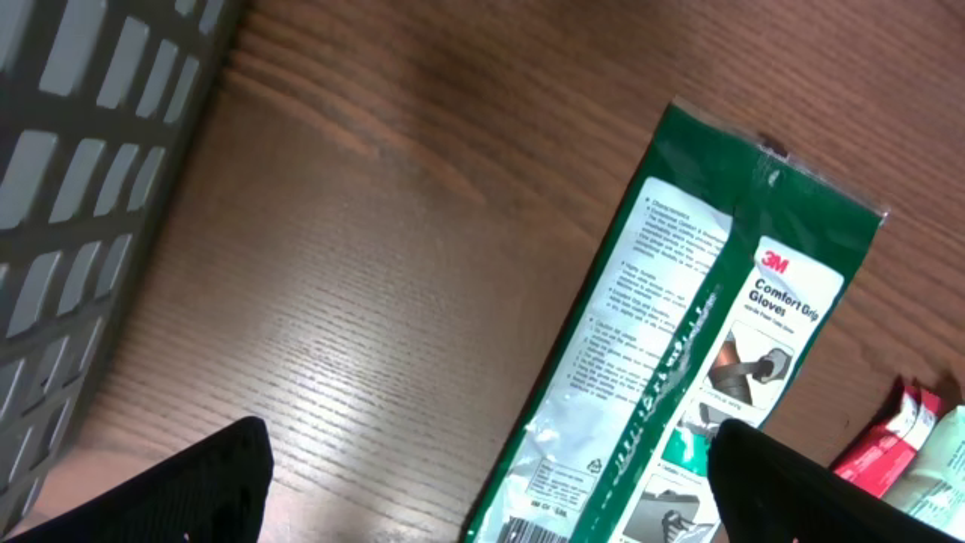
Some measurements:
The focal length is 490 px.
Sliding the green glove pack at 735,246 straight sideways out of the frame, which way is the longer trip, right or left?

left

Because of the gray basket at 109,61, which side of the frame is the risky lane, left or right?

left

